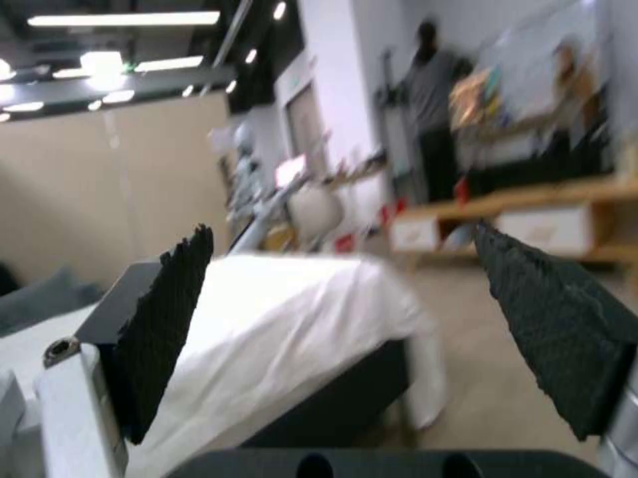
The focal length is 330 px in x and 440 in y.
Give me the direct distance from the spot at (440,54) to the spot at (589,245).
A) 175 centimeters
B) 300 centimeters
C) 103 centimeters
A)

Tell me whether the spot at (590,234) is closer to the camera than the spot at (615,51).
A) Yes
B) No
A)

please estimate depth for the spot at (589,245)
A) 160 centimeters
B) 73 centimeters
A)

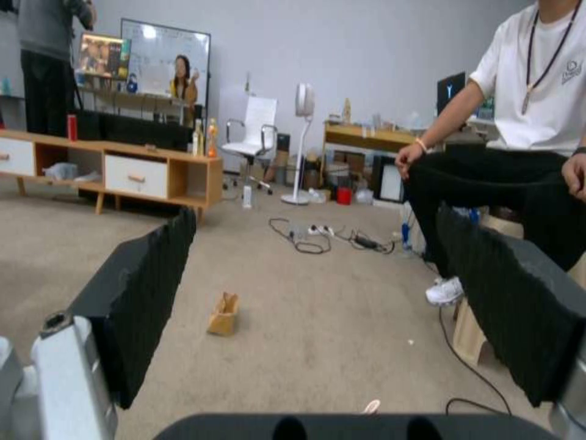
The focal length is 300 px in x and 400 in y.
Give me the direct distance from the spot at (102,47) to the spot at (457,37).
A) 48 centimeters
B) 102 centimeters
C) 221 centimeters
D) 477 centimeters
D)

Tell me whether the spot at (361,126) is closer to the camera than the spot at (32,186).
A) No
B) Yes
A)

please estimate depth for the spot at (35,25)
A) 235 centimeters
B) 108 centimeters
A)

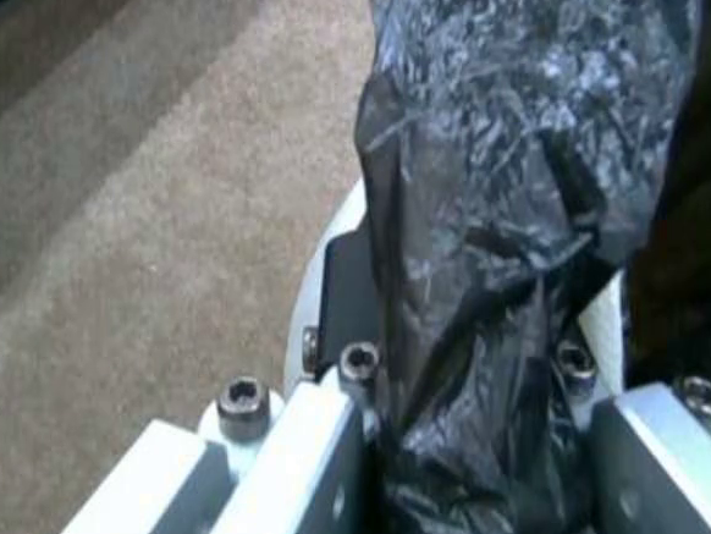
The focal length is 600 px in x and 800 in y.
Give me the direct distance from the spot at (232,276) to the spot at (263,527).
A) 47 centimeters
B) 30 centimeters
A)

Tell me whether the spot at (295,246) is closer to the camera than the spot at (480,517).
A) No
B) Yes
A)

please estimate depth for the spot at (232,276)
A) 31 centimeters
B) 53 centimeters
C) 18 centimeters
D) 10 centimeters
B)

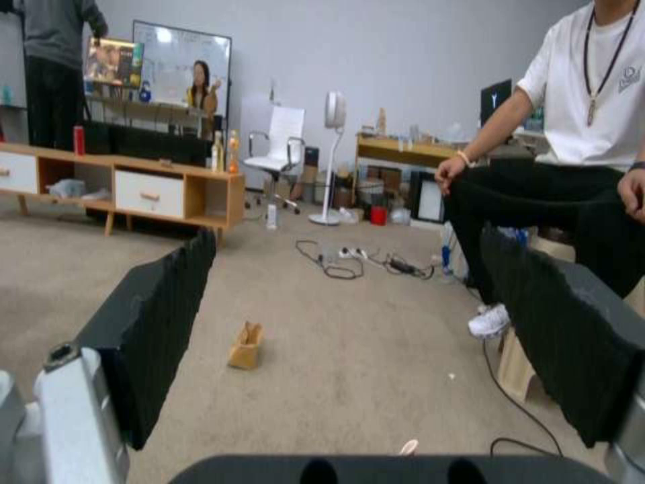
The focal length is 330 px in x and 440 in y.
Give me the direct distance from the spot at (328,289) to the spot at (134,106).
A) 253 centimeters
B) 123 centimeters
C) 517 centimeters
A)

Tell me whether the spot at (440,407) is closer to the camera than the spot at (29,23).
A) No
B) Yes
B)

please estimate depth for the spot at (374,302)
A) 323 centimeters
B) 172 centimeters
B)

